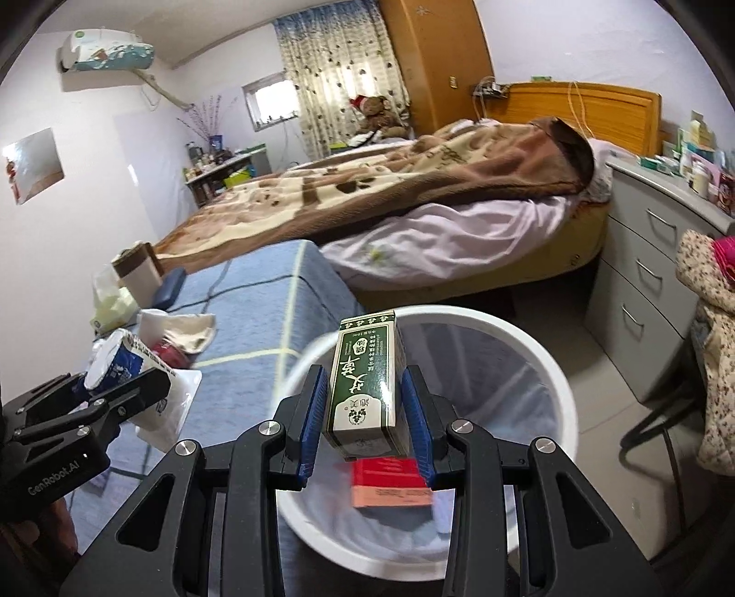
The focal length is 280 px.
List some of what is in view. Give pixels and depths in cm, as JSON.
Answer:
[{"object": "green carton", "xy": [364, 385], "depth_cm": 11.0}, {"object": "white bin", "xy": [547, 363], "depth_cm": 18.6}]

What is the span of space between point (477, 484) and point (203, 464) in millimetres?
73

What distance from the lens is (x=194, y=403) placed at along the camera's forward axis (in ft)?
0.82

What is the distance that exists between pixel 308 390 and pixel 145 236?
2.18 meters

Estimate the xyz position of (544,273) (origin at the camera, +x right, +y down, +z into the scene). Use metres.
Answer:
(0.492, -0.083, 0.638)

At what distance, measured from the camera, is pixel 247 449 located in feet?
0.22

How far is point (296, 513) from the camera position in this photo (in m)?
0.14

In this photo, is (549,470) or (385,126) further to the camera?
(385,126)

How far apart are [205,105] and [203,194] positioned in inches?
38.68

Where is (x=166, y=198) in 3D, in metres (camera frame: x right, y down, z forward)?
(-1.596, -0.870, 1.804)

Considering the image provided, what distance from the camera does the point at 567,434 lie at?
0.453 ft

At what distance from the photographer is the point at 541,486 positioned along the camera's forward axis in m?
0.05

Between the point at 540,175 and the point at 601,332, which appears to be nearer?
the point at 540,175

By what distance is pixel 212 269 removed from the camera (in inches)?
20.57

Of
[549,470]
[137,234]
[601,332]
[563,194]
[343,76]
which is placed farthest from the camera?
[343,76]

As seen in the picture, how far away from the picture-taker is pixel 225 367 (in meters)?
0.28

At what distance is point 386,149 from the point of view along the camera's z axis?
135.3 cm

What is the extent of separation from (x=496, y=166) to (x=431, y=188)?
0.24 m
